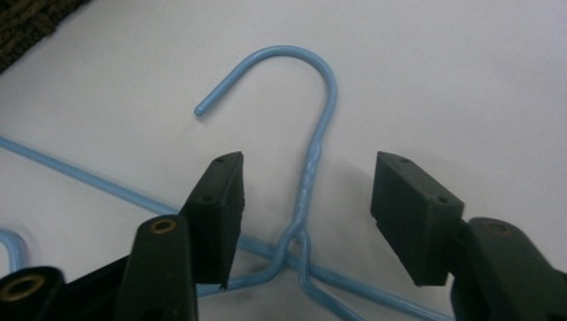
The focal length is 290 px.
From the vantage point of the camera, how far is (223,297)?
11.3 cm

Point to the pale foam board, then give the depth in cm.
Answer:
(468, 80), 12.5 cm

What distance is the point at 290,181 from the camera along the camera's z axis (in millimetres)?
122

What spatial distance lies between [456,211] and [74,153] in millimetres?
153

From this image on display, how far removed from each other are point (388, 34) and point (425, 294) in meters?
0.112

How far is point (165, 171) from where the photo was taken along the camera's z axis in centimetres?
12.8

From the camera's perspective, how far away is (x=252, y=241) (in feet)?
0.383

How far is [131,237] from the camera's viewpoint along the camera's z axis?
0.122 meters

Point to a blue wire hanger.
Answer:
[309, 181]

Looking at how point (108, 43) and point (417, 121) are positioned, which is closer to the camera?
point (417, 121)

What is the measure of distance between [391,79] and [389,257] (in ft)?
0.247

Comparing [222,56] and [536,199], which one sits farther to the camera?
[222,56]

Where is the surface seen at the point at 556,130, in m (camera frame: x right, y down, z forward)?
(0.111, -0.012, 0.117)

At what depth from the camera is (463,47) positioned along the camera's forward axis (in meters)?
0.129

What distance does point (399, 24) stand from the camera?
134mm

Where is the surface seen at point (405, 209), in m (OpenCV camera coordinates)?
(0.032, 0.013, 0.077)

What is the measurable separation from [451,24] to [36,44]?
0.674 ft

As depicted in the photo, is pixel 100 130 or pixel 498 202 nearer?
pixel 498 202

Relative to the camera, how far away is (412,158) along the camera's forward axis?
0.119 m
